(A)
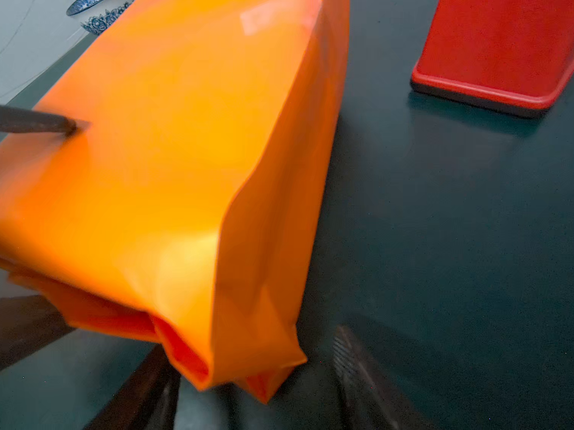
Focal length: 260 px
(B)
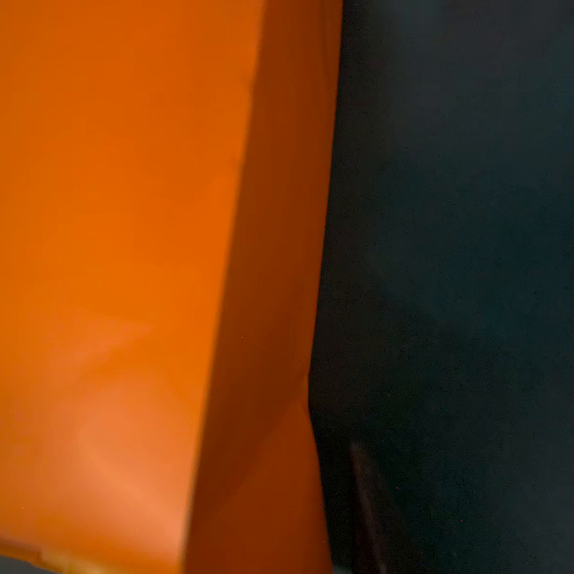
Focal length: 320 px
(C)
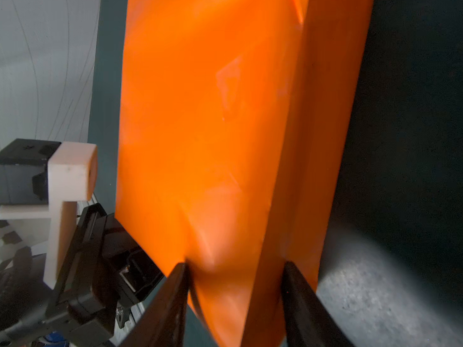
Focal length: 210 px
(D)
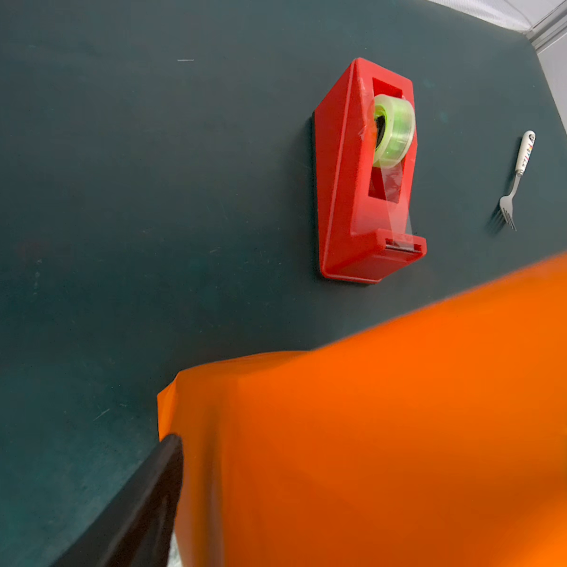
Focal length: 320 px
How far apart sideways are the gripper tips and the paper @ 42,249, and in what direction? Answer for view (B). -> Left: 47 mm.
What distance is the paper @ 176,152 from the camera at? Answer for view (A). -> 68 mm.
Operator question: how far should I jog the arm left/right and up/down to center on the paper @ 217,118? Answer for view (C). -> Left: 4 mm, up: 63 mm.
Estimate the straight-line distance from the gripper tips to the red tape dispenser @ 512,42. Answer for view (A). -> 160 mm.
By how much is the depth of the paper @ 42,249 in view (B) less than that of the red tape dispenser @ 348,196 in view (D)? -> 179 mm.
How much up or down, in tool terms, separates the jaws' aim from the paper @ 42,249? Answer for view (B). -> Up: 66 mm.
